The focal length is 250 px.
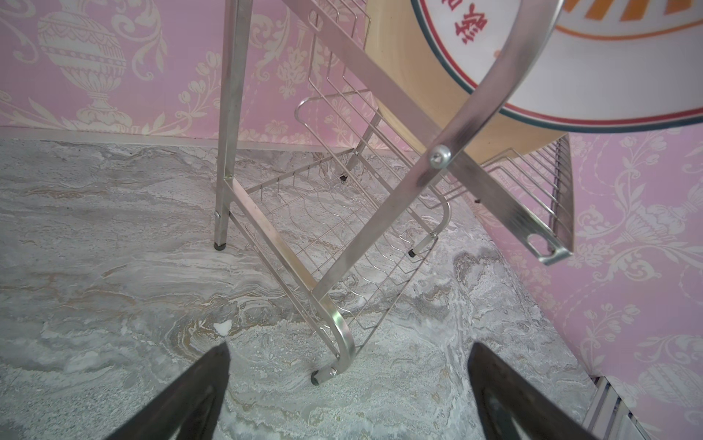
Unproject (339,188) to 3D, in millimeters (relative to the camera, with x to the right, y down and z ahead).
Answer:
(-22, -60, 571)

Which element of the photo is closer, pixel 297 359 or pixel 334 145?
pixel 297 359

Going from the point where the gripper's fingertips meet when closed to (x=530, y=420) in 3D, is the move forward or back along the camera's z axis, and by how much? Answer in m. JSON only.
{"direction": "back", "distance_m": 0.030}

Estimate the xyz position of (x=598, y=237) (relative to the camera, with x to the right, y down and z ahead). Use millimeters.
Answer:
(607, 48, 598)

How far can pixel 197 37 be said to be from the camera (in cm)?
36.7

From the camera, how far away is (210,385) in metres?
0.081

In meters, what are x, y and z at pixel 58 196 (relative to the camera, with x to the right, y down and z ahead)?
(-0.376, -0.024, 0.317)

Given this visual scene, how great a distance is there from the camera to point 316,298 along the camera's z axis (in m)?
0.238

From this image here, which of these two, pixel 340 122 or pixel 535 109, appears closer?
pixel 535 109

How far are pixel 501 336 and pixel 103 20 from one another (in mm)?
833

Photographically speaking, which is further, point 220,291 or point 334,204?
point 334,204

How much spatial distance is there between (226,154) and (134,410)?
0.850ft

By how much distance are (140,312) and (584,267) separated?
0.908 metres

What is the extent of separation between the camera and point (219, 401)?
87 millimetres

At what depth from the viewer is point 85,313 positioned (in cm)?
27.1

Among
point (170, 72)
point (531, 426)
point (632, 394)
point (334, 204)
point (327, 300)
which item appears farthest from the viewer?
point (632, 394)

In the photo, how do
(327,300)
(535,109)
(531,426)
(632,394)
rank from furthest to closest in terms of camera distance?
(632,394), (327,300), (535,109), (531,426)

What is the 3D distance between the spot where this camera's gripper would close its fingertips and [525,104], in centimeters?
15.7

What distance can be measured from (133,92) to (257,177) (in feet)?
0.715

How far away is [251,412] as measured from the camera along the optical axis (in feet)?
0.943

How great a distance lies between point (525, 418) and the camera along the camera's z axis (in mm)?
67

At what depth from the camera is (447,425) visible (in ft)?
1.239

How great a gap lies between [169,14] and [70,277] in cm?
33.6

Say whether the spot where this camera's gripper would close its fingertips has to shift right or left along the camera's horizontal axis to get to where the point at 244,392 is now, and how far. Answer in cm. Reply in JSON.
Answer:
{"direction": "left", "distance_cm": 12.5}

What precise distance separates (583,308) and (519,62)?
81.5 cm

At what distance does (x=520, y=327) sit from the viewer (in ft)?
1.889

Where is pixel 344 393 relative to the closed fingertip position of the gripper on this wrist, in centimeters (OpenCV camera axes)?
(-0.6, 17.9, 24.6)
